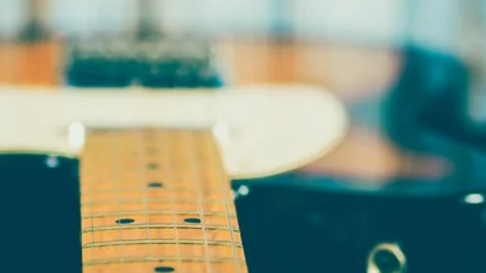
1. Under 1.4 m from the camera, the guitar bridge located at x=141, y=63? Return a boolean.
true
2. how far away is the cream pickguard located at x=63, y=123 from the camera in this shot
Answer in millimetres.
509 mm
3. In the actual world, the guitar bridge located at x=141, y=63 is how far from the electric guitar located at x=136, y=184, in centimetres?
16.2 cm
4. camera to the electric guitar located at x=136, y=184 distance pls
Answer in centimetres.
44.1 cm
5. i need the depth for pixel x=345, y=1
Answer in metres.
0.753 m
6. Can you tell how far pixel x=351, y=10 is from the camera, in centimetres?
75.3 cm
